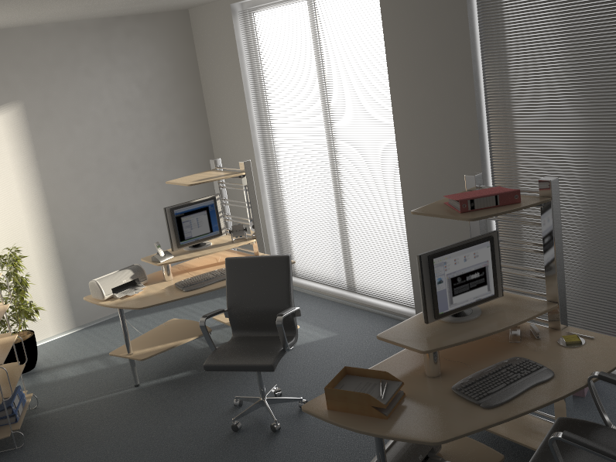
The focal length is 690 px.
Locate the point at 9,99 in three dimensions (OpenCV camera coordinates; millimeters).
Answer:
(-2761, -1216, 6203)

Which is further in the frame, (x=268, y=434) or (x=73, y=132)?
(x=73, y=132)

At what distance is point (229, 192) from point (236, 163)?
0.41 m

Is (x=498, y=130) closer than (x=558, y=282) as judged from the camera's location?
No

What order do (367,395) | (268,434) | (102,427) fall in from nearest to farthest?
(367,395), (268,434), (102,427)

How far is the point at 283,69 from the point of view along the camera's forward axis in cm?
661

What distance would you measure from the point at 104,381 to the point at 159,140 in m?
2.71

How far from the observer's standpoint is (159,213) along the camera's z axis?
7.32 meters

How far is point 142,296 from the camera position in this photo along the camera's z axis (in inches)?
210

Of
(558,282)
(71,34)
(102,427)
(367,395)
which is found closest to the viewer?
(367,395)

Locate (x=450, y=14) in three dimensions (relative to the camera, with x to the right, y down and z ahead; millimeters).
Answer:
(986, -1506, 4765)

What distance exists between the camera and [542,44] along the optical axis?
173 inches

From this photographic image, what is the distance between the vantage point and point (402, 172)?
554cm

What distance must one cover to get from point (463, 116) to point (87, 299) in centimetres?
322

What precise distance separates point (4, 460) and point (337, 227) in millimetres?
3365

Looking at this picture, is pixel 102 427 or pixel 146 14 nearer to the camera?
pixel 102 427

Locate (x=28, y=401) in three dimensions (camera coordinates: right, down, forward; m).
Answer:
(-2.13, 1.29, 5.18)

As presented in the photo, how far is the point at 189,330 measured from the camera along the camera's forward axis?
570 cm

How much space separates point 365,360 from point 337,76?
2.40 m

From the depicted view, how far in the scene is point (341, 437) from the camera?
4396mm

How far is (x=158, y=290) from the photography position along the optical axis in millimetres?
5399

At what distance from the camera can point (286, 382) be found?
17.1 feet

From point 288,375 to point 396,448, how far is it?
76.7 inches
